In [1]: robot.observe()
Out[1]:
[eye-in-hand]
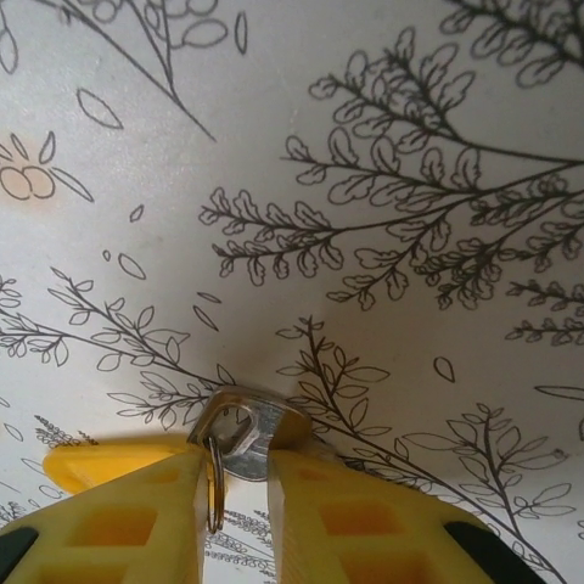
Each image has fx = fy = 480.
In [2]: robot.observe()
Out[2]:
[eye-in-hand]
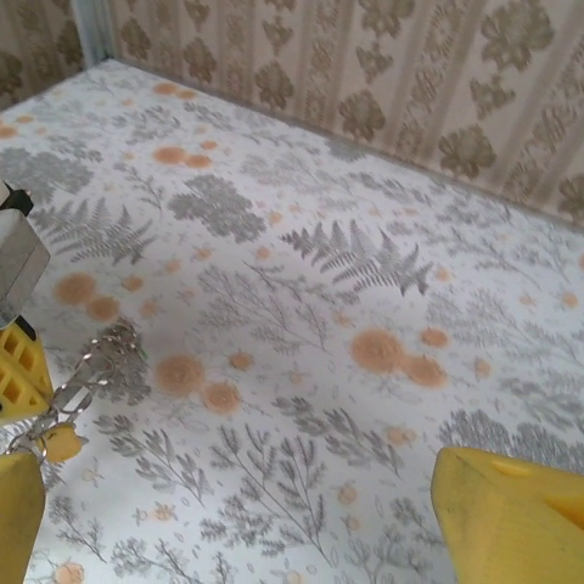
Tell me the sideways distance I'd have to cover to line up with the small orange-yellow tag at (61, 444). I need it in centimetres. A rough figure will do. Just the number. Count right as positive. -11
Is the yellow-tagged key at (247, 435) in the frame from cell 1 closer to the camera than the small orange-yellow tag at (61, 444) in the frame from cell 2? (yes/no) yes
